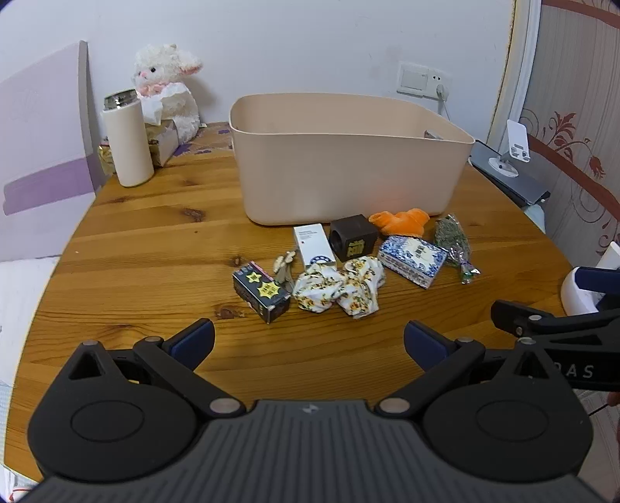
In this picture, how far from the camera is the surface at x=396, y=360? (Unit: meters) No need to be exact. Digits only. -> 0.22
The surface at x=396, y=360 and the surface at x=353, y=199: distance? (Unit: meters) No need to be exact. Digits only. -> 0.17
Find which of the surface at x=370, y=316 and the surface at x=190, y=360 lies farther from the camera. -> surface at x=370, y=316
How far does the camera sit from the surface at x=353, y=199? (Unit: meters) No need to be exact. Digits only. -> 0.31
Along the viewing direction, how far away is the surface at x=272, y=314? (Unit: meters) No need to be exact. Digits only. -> 0.23
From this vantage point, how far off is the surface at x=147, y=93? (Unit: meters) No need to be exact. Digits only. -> 0.44
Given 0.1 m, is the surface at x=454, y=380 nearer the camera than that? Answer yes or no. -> yes
